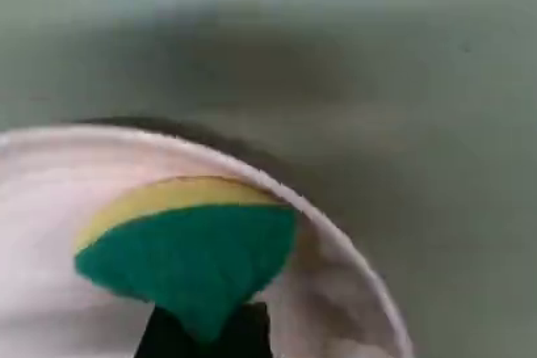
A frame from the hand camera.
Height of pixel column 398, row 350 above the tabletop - 1 in
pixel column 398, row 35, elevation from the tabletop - 0 in
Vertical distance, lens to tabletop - 6 in
